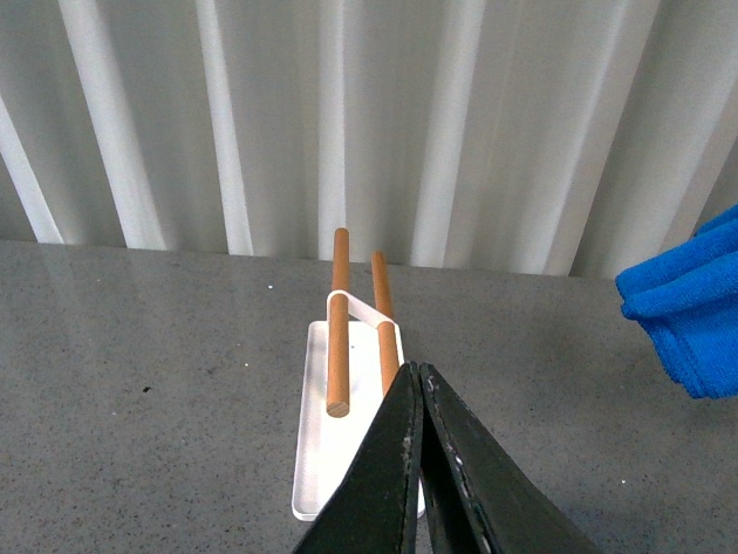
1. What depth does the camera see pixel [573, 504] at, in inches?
15.1
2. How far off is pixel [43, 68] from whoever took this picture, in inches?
23.9
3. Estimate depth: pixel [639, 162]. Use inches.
24.9
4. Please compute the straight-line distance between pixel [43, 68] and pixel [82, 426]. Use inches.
18.7
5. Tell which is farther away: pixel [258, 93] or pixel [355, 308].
pixel [258, 93]
